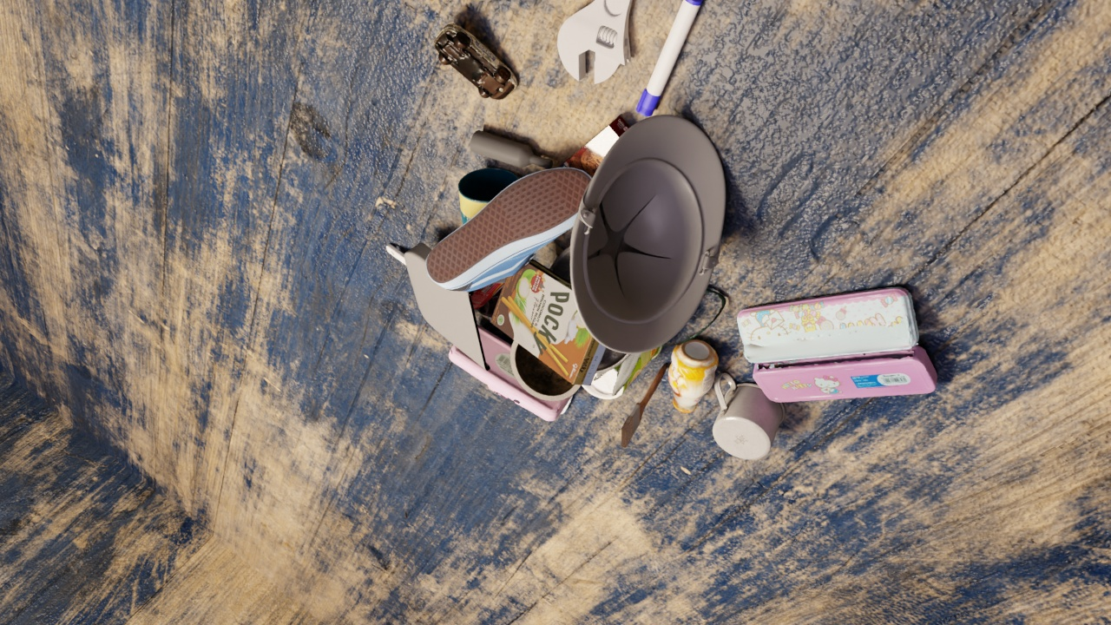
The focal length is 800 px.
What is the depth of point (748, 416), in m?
1.048
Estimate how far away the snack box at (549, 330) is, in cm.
103.5
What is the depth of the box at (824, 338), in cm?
97.0
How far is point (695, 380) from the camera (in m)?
1.063
